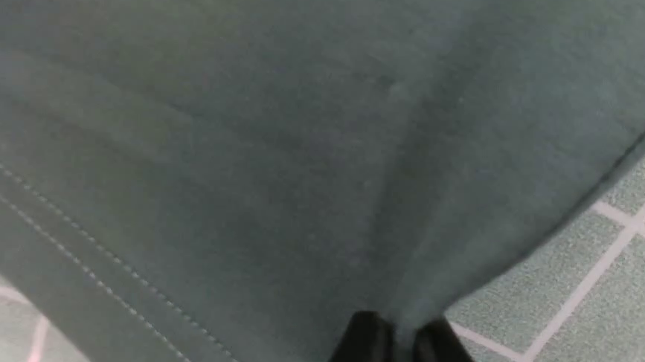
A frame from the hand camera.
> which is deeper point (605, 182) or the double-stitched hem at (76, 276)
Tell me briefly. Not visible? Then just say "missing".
I'd go with the double-stitched hem at (76, 276).
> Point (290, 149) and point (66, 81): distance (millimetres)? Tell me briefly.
Estimated: 54 mm.
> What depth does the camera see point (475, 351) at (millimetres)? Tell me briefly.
172 mm, roughly.
